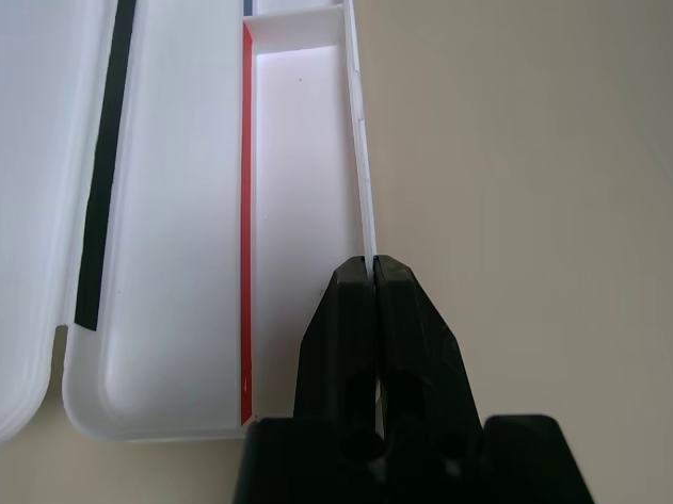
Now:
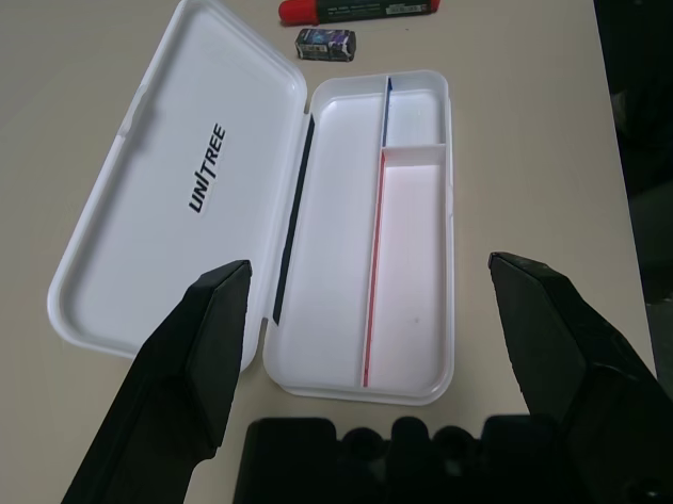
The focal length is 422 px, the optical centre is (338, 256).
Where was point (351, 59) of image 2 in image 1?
out of view
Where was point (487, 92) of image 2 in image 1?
out of view
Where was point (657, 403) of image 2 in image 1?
on the gripper
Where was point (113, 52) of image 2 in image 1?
out of view
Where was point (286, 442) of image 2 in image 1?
on the gripper
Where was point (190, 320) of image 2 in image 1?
on the gripper
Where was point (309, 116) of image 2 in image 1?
out of view
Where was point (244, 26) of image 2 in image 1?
out of view
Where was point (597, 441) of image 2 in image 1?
on the gripper
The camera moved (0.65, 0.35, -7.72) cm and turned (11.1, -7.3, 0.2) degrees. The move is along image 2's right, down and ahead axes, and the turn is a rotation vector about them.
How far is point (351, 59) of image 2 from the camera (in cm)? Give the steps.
Same point in image 1: out of view, so can't triangulate
Estimated depth ≈ 30.5 cm
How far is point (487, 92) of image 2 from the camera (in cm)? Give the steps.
Same point in image 1: out of view, so can't triangulate
Estimated depth ≈ 27.1 cm
